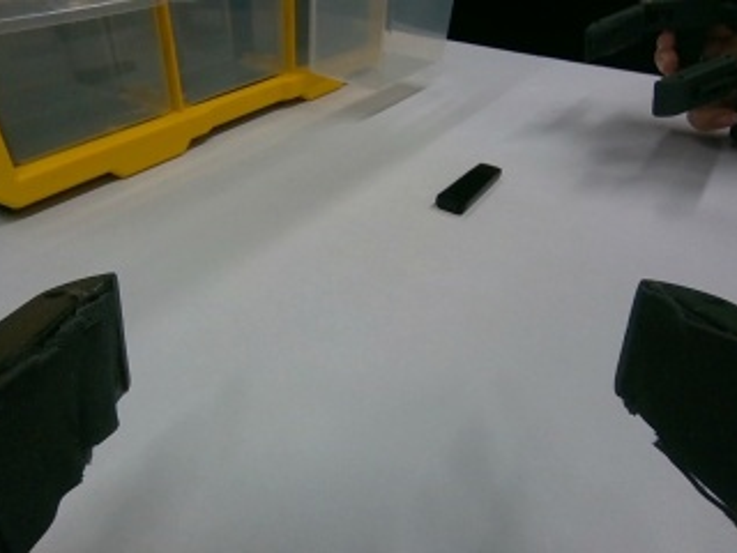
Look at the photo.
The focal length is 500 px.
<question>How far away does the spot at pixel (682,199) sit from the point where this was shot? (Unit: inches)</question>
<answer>13 inches.</answer>
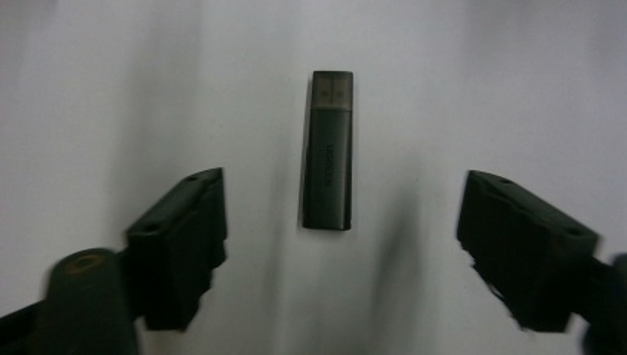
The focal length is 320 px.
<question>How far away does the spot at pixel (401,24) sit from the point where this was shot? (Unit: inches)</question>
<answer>5 inches.</answer>
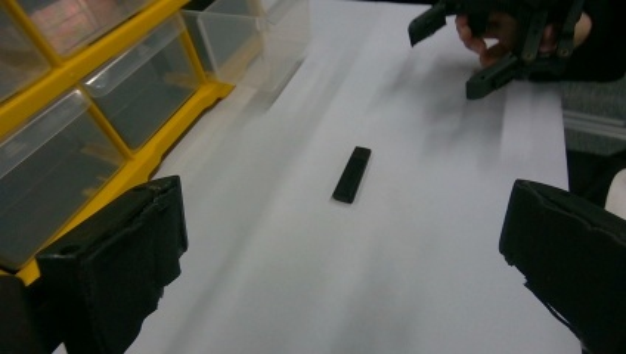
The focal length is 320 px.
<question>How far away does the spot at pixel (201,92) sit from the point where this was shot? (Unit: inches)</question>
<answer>14 inches.</answer>
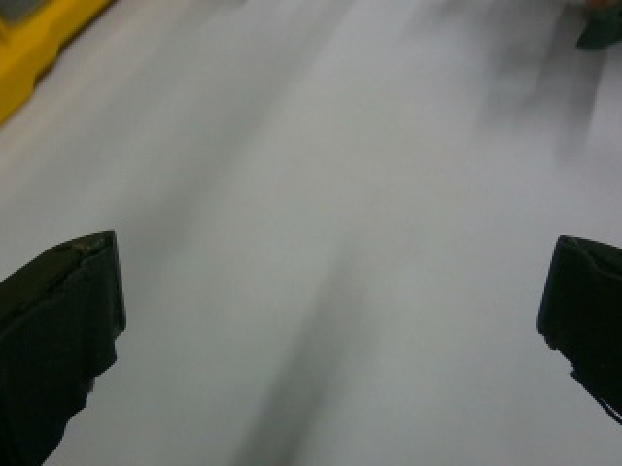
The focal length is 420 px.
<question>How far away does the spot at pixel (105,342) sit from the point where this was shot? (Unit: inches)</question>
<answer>3 inches.</answer>
